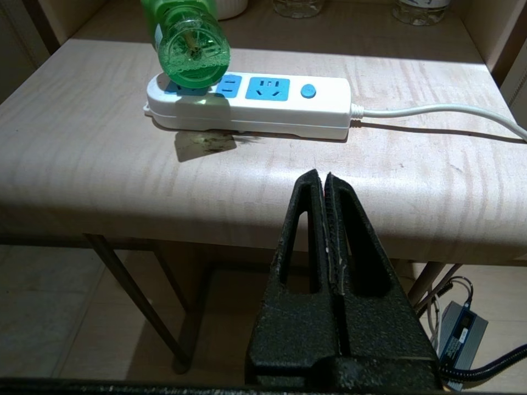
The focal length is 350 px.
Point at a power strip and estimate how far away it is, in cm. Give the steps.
Pixel: (291, 105)
Edges: (148, 97), (349, 109)
Size in the image = sqrt((349 - 148)^2 + (109 - 97)^2) = 201 px
True size ≈ 16.8 cm
Depth = focal length * true size / size in the image = 350 * 16.8 / 201 = 29.3 cm
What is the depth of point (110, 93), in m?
0.349
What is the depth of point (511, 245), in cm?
28.5
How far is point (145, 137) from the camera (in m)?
0.308
